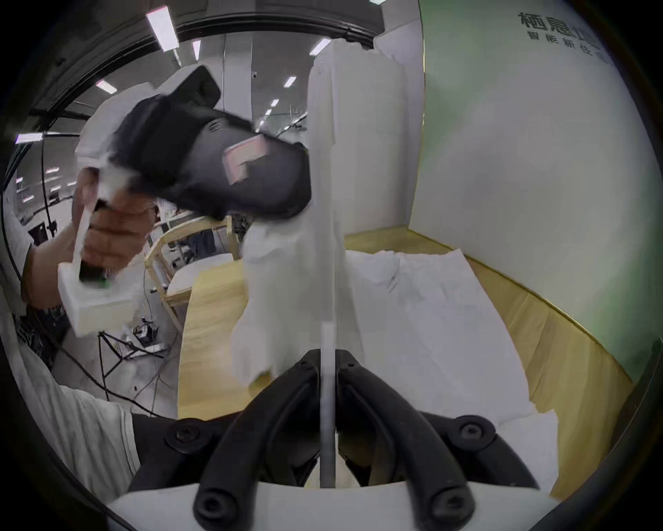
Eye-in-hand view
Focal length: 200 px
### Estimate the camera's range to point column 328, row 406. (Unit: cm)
7.7 centimeters

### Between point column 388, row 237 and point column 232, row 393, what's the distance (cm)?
59.7 centimeters

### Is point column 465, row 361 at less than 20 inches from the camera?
yes

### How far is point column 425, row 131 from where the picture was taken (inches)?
20.3 inches

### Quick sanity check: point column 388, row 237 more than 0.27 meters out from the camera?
yes

